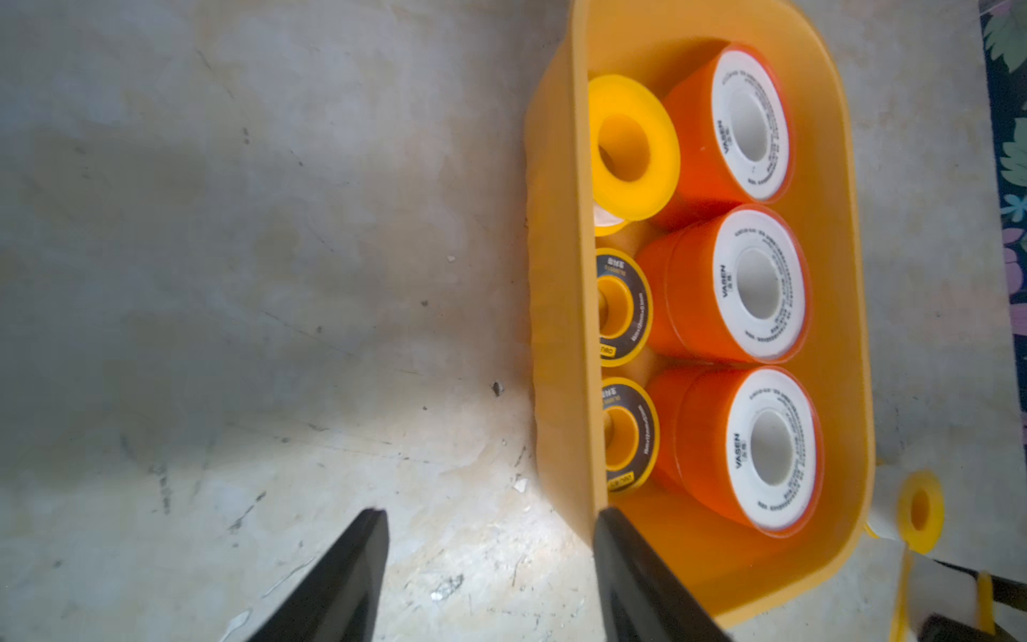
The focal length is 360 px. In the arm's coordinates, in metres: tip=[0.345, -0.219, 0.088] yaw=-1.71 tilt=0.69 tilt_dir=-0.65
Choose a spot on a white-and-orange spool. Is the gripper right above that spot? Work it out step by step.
White-and-orange spool: pixel (725, 105)
Going straight down, the gripper lands at: (438, 460)
Error right in the image ≈ 0.119 m
Error up in the image ≈ 0.153 m
Image right, in the arm's axes = (cos(yaw), sin(yaw)) = (cos(-1.71), sin(-1.71)) = (-0.139, -0.990)
Image up, in the arm's axes = (-sin(yaw), cos(yaw)) = (0.990, -0.139)
Move = error right * image right + error up * image up = 0.119 * (-0.139, -0.990) + 0.153 * (0.990, -0.139) = (0.135, -0.139) m
Target = tip + move = (0.345, -0.219) + (0.135, -0.139) = (0.480, -0.358) m
Distance to move = sqrt(0.135^2 + (-0.139)^2) = 0.194 m
Lined up (within 0.02 m)? 0.194 >= 0.02, so no
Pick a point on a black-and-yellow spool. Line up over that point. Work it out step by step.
Black-and-yellow spool: pixel (629, 411)
Going straight down, the gripper lands at: (438, 460)
Error right in the image ≈ 0.089 m
Error up in the image ≈ 0.020 m
Image right, in the arm's axes = (cos(yaw), sin(yaw)) = (cos(-1.71), sin(-1.71)) = (-0.139, -0.990)
Image up, in the arm's axes = (-sin(yaw), cos(yaw)) = (0.990, -0.139)
Move = error right * image right + error up * image up = 0.089 * (-0.139, -0.990) + 0.020 * (0.990, -0.139) = (0.007, -0.091) m
Target = tip + move = (0.345, -0.219) + (0.007, -0.091) = (0.352, -0.310) m
Distance to move = sqrt(0.007^2 + (-0.091)^2) = 0.091 m
Lined up before the move (within 0.02 m)? 0.091 >= 0.02, so no
